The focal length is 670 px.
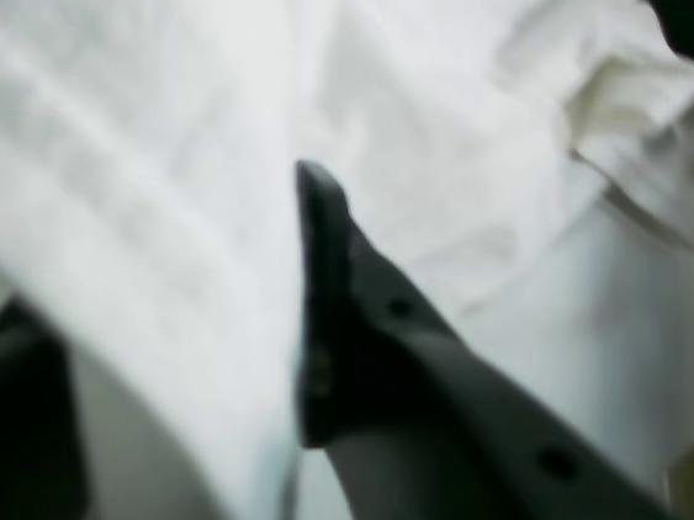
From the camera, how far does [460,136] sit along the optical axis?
0.259m

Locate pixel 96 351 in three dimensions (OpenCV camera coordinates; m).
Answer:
(-0.031, 0.012, 0.080)

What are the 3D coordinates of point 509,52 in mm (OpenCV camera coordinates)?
(64, -85, 285)

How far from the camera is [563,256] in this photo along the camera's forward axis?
31.5 centimetres

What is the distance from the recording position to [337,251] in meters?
0.100

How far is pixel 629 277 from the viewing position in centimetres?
34.5

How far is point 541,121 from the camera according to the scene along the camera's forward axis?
0.289 metres

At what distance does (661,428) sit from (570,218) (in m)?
0.123

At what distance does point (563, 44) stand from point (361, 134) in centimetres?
11.1

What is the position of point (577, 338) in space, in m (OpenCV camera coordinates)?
(0.099, 0.034, 0.318)

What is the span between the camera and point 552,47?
294mm

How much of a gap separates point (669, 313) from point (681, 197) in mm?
57

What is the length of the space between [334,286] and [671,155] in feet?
0.972

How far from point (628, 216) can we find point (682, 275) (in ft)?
0.179

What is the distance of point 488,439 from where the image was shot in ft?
0.227

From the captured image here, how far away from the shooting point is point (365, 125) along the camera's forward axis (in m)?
0.240

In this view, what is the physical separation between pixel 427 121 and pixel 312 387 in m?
0.171

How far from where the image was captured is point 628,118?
0.311 metres
